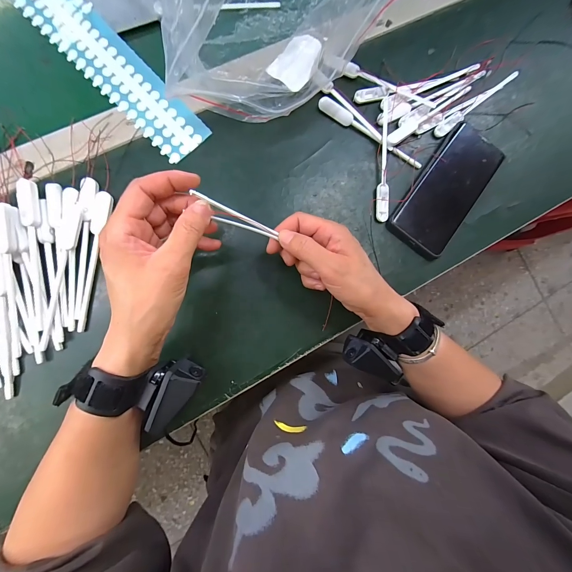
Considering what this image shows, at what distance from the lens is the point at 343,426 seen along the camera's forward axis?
0.283m

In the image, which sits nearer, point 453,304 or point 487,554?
point 487,554

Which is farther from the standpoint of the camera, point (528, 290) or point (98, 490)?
point (528, 290)

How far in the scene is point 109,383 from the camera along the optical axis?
0.668 ft

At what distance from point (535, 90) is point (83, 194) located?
0.570 meters

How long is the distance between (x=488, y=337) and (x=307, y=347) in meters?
1.188

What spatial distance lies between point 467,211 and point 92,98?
449 mm

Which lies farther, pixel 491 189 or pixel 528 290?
pixel 528 290

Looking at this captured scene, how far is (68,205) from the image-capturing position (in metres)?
0.282

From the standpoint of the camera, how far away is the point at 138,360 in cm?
21.0

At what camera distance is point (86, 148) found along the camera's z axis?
0.293 meters

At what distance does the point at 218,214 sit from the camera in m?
0.242

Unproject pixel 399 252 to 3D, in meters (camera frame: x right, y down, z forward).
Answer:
(0.137, -0.040, 0.335)

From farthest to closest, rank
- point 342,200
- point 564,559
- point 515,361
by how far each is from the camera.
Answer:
point 515,361 → point 342,200 → point 564,559

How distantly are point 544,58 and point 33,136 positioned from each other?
0.633 m

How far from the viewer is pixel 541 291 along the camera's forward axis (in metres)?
1.179

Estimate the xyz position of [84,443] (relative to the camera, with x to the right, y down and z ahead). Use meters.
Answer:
(-0.155, 0.121, 0.213)

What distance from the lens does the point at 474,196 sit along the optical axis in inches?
13.42

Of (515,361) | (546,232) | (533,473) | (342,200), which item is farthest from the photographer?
(515,361)

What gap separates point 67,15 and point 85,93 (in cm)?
9.0

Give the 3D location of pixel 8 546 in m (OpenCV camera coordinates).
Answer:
(-0.213, 0.199, 0.212)

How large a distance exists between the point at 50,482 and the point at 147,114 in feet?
1.169

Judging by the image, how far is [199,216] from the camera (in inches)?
8.57
